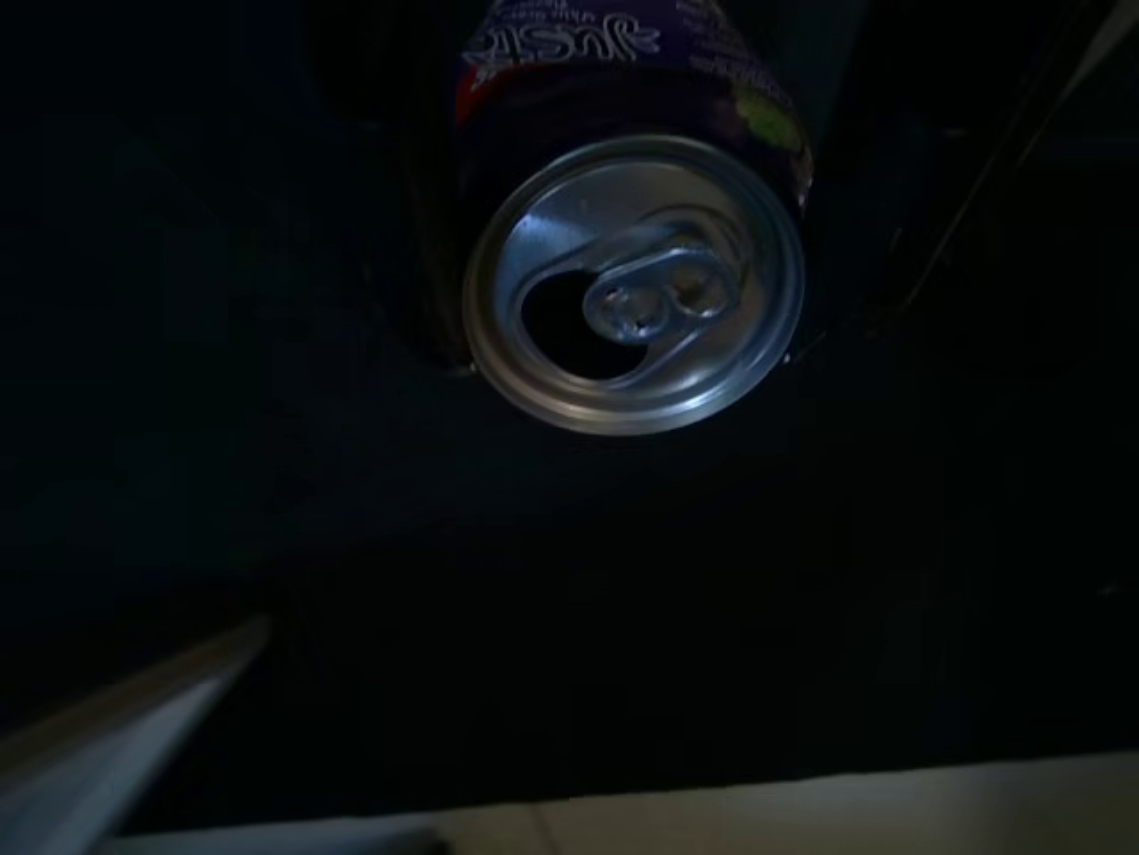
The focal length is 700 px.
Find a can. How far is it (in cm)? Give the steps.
Location: (634, 152)
Edge pixels: (460, 217), (798, 217)
Apparent size = 798 - 460 = 338 px
Actual size ≈ 4.0 cm
Depth = focal length × actual size / apparent size = 700 × 4.0 / 338 = 8.3 cm
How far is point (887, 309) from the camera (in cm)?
8.3
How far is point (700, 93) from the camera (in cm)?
8.0
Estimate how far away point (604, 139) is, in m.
0.078
